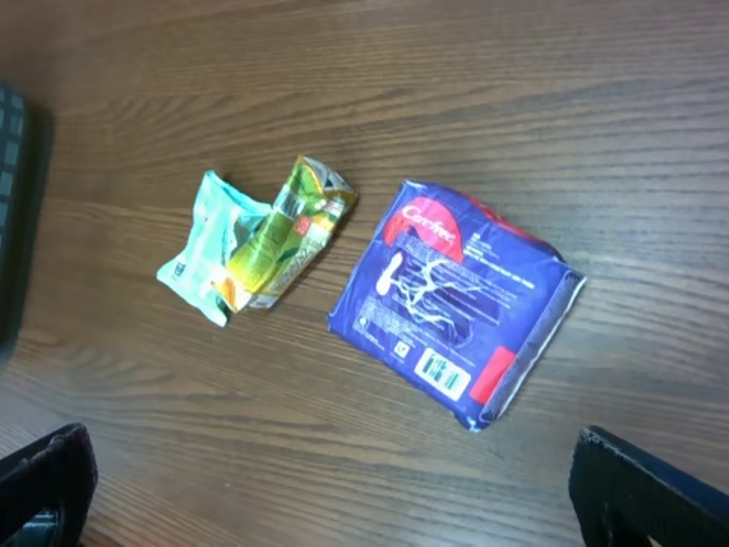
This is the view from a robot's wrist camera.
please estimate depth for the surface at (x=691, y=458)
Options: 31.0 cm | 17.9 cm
31.0 cm
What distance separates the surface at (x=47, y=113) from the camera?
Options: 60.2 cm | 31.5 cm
60.2 cm
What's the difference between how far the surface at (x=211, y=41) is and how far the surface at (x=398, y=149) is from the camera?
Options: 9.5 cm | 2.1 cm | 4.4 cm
9.5 cm
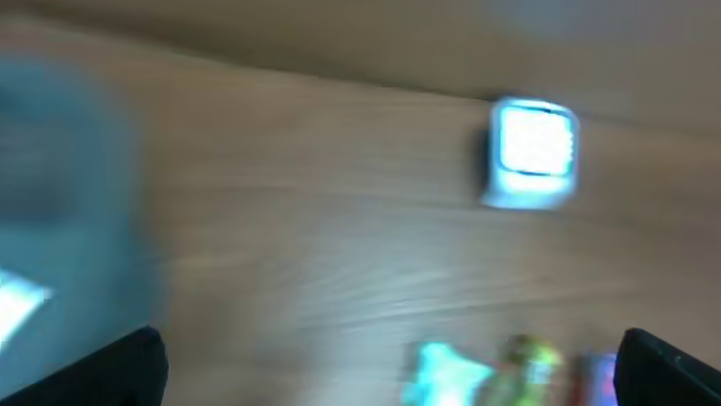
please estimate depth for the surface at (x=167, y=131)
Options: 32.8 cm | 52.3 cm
52.3 cm
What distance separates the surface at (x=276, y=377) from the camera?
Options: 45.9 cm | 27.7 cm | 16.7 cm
45.9 cm
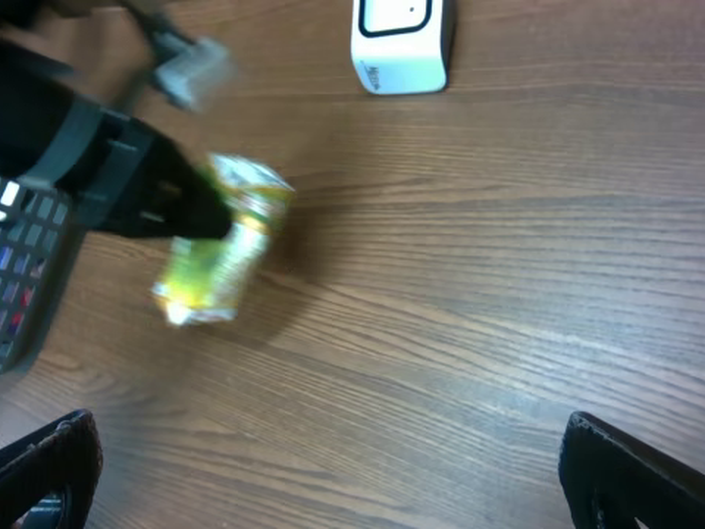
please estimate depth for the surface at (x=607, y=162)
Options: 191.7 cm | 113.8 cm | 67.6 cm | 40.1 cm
40.1 cm
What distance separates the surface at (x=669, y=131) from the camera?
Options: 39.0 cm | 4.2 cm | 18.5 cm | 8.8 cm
39.0 cm
